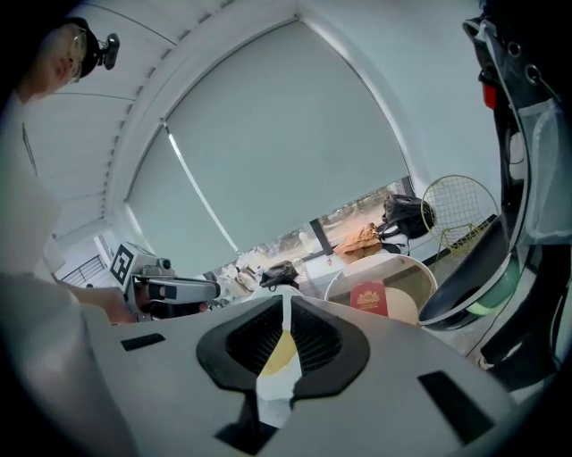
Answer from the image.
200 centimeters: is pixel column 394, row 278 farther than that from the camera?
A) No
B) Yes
A)
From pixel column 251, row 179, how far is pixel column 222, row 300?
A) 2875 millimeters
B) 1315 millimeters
B)
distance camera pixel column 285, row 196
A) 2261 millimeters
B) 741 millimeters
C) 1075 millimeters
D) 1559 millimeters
C)
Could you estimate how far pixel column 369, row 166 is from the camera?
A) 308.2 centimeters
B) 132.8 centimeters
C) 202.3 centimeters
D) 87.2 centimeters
D)
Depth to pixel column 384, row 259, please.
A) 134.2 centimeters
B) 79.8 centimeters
B)
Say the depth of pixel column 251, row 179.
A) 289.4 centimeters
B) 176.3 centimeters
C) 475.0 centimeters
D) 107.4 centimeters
D)
